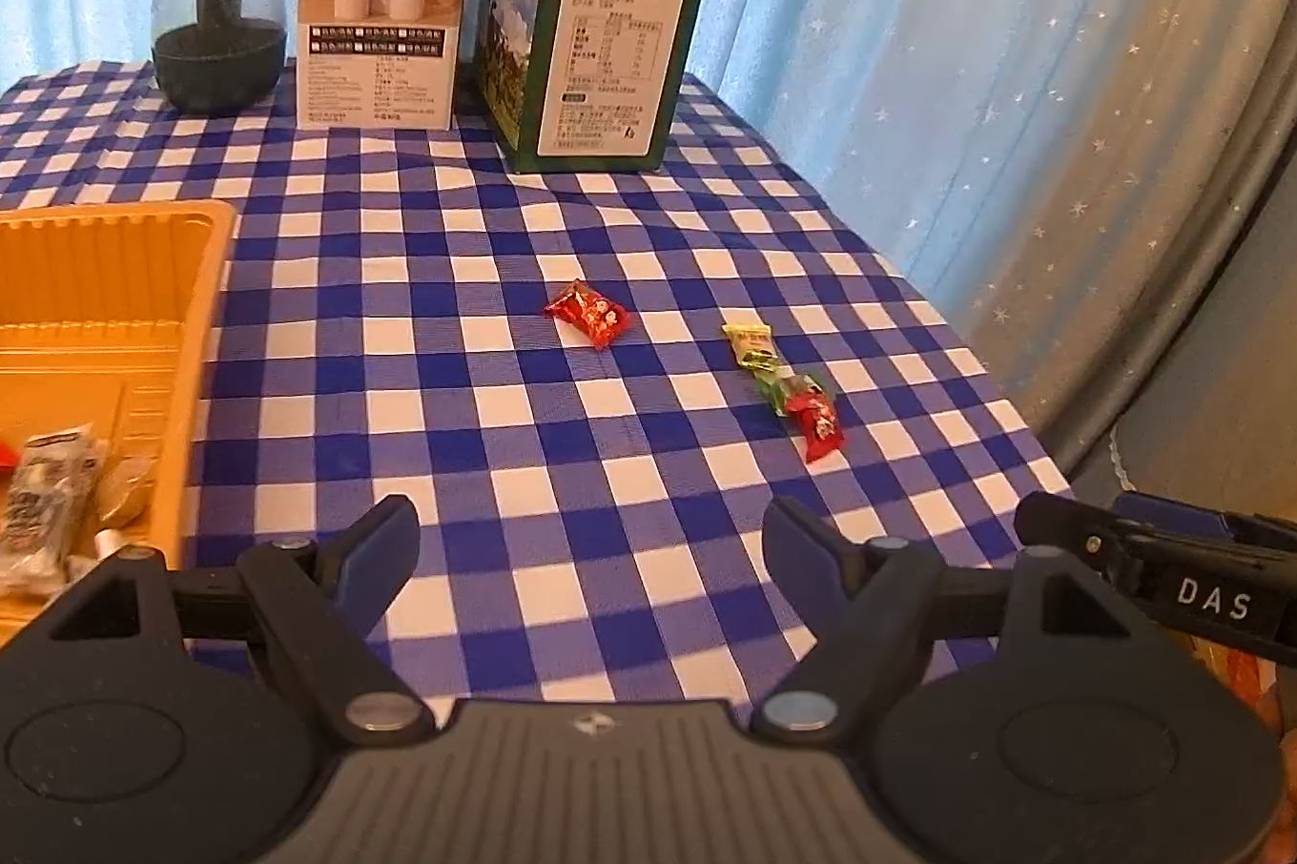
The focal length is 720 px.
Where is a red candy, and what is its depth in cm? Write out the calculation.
Location: (587, 310)
Edge pixels: (560, 294), (618, 334)
Span in the image = √((618 − 560)² + (334 − 294)²) = 70 px
True span ≈ 4.2 cm
Depth = focal length × true span ÷ span in the image = 720 × 4.2 ÷ 70 = 43.2 cm
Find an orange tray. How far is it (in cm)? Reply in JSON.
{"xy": [41, 318], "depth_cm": 32.9}
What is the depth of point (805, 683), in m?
0.063
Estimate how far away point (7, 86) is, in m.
0.758
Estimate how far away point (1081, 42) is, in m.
0.798
